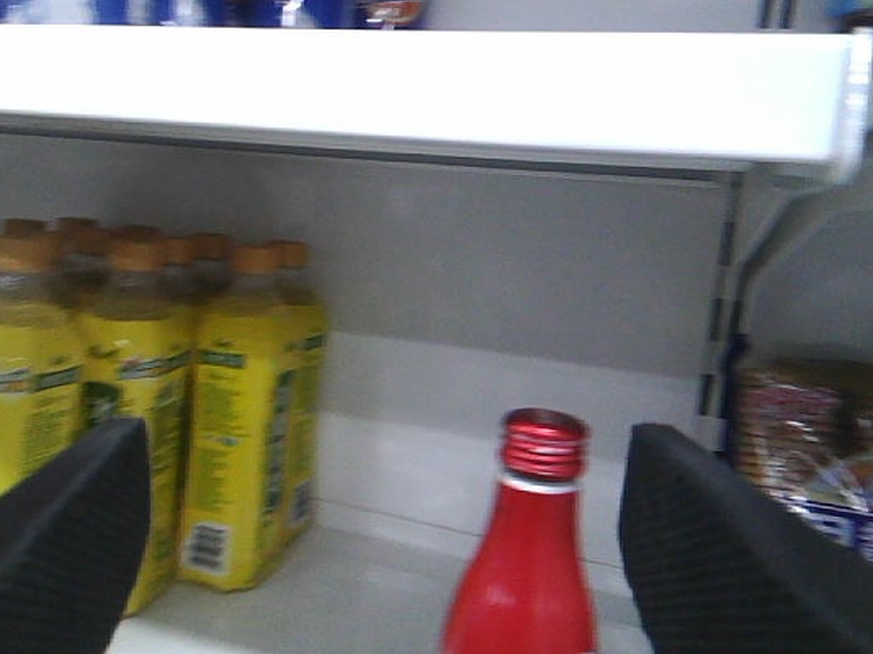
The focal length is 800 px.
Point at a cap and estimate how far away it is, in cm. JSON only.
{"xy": [545, 442], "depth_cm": 26.2}
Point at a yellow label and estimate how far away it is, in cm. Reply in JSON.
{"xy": [232, 538], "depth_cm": 49.8}
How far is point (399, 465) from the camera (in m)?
0.595
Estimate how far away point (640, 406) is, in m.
0.539
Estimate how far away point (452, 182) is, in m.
0.569
